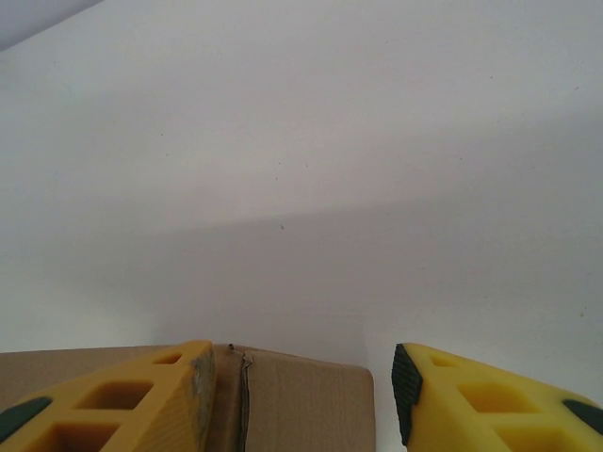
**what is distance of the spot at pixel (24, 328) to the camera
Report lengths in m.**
0.317m

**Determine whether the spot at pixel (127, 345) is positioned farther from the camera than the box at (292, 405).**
yes

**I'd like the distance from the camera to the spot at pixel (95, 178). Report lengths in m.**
0.340m

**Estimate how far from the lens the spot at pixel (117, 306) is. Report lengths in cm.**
27.1cm

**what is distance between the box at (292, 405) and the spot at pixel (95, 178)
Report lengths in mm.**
312mm

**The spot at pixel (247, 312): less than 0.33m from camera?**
yes

